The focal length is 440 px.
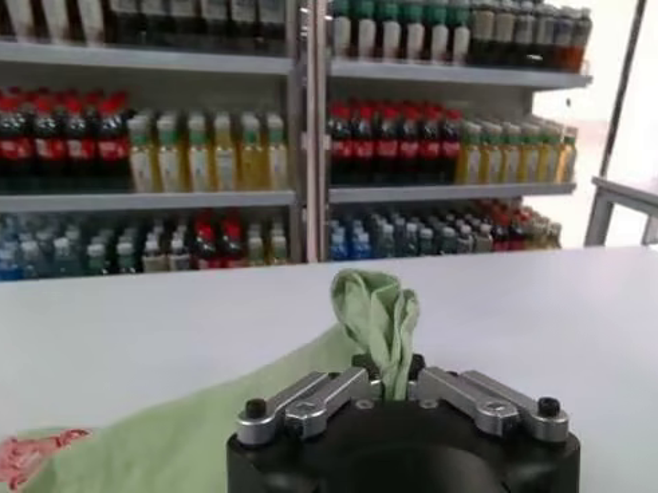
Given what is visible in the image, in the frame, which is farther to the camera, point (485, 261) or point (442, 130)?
point (442, 130)

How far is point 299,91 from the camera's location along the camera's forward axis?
119.4cm

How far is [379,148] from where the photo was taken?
4.347ft

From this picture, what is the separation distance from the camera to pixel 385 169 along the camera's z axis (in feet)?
4.457

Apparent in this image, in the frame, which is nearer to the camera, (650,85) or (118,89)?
(118,89)

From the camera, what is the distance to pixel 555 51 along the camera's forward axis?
1.365 meters

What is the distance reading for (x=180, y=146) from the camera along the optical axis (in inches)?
48.35

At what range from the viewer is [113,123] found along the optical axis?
1171 millimetres

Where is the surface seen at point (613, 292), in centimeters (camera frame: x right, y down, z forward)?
(38.3, 6.2, 56.5)

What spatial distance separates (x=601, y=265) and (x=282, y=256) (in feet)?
2.945

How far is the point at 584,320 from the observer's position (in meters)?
0.497

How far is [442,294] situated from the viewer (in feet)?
1.808

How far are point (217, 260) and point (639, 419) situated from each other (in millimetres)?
1139

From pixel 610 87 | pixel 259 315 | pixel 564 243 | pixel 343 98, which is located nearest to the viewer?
pixel 259 315

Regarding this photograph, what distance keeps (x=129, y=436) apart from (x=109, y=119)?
1.060 meters

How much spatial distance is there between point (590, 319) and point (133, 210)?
136.6cm

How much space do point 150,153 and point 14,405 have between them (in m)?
0.947

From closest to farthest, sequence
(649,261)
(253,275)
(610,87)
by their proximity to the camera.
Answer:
(253,275)
(649,261)
(610,87)

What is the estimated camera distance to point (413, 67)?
1.274m

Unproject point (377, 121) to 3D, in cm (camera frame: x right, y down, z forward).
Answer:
(14.7, -37.4, 132.4)

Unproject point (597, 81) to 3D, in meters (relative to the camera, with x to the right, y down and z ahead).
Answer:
(1.250, -0.771, 1.973)

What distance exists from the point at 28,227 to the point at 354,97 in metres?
1.086
